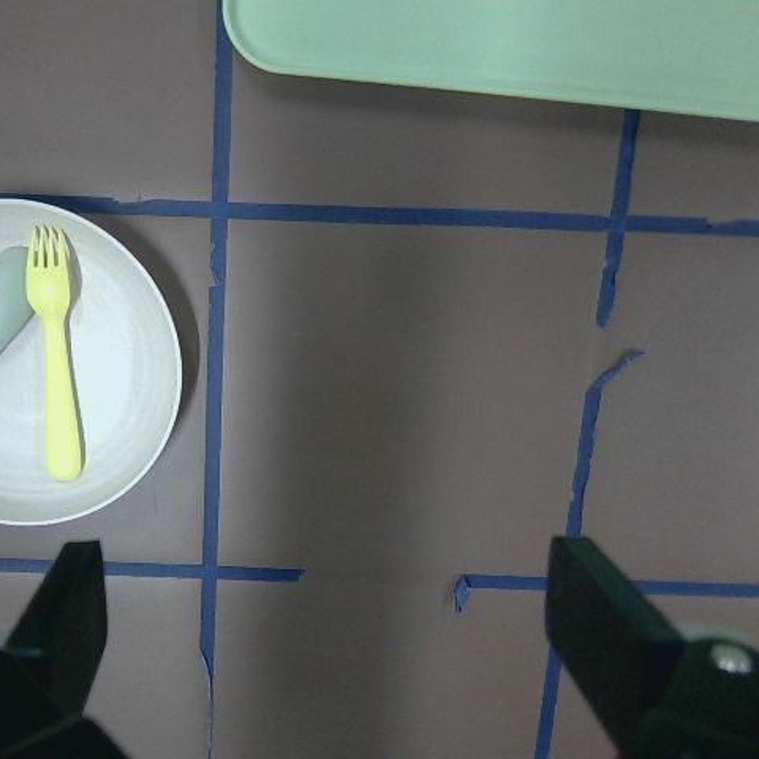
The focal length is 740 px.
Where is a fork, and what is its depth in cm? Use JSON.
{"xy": [48, 283], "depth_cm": 43.6}
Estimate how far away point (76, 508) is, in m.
0.47
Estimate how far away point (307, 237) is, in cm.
44.9
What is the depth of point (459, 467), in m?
0.48
